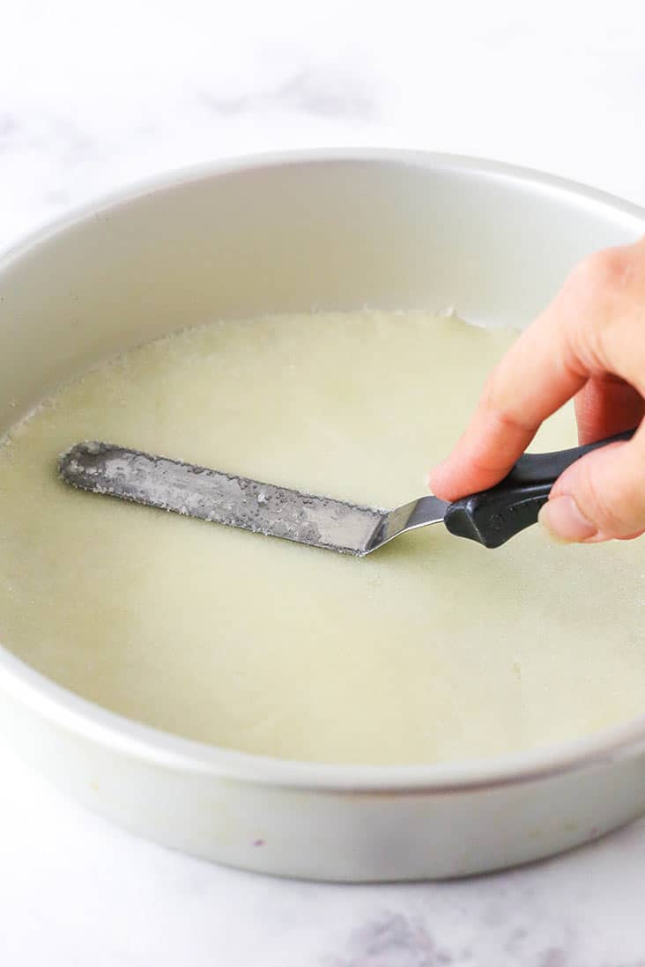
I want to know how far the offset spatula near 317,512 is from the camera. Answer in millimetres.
647 mm
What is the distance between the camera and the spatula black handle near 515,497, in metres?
0.58 m
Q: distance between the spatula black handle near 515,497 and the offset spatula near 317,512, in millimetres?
90 mm
